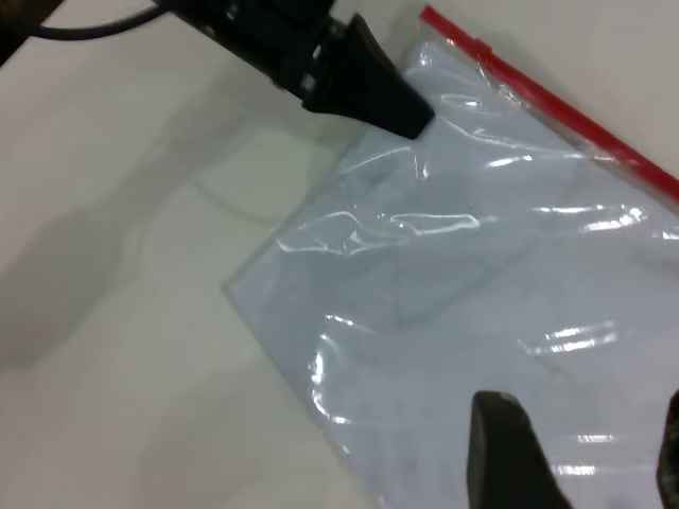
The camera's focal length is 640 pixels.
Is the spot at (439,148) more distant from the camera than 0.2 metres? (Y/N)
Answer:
Y
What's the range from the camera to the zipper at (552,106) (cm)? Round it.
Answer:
roughly 40 centimetres
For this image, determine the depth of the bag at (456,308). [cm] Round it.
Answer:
roughly 37 centimetres
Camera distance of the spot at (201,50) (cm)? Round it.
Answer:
roughly 56 centimetres
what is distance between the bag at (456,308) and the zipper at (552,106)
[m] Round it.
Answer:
roughly 0.14 metres
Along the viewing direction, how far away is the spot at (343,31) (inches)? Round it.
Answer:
roughly 14 inches
